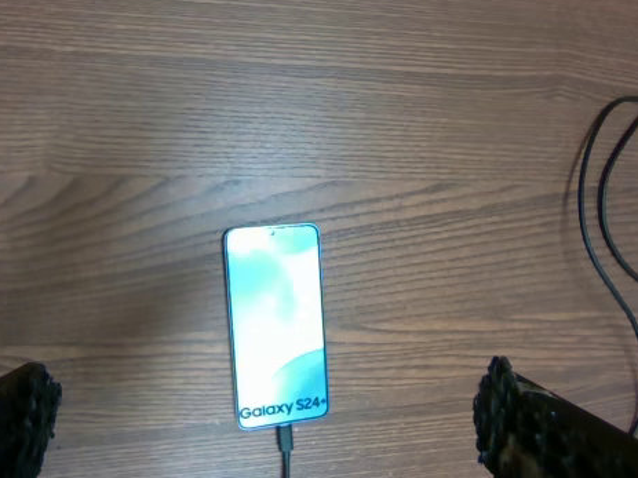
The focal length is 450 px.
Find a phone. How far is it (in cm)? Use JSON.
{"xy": [273, 252], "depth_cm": 34.7}
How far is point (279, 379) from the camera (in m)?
0.35
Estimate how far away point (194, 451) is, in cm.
34.9
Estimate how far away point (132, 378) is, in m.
0.34
